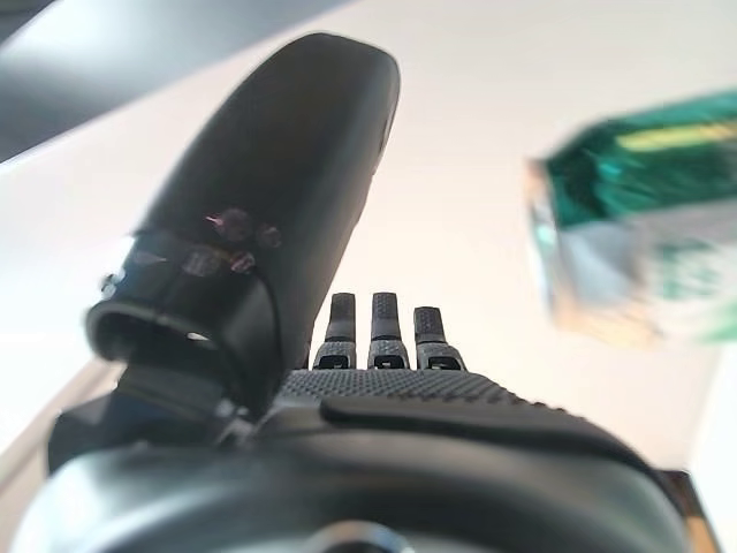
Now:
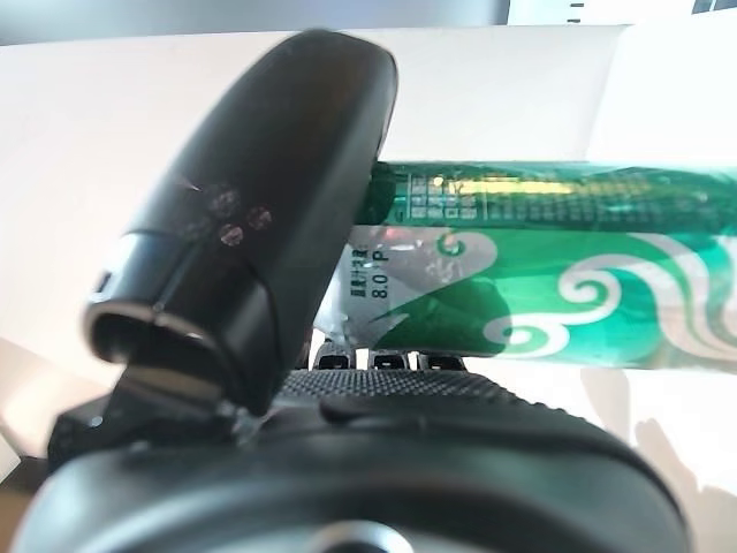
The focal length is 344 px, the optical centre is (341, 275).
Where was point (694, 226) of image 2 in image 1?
out of view
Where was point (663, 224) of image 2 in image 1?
out of view
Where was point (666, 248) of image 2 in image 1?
out of view
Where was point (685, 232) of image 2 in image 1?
out of view
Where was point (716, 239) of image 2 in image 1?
out of view
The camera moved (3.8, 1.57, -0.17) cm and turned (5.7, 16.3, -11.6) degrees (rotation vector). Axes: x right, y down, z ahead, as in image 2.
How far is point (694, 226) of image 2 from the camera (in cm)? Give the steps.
In image 1: out of view, so can't triangulate
Depth ~ 8.0 cm
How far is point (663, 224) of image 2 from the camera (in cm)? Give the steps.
In image 1: out of view, so can't triangulate
Depth ~ 8.0 cm
